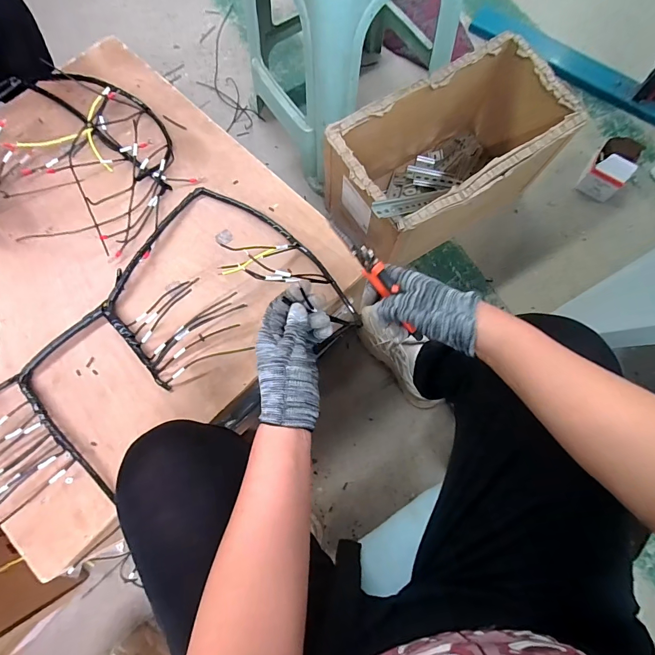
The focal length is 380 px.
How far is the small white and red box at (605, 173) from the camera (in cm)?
90.9
